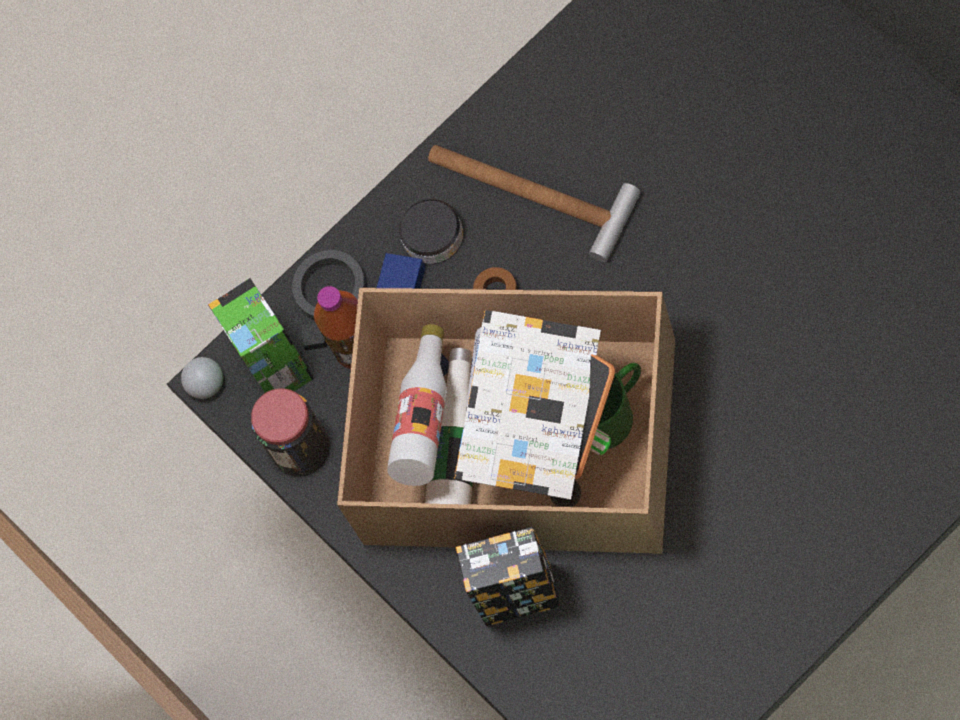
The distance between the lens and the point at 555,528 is 12.5 ft.
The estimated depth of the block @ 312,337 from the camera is 13.3 ft.
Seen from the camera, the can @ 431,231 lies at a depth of 13.3 ft.
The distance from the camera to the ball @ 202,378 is 13.2 ft.
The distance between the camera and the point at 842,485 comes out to 12.7 ft.
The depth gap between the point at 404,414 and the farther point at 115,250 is 4.2 ft.
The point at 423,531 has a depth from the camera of 12.7 ft.
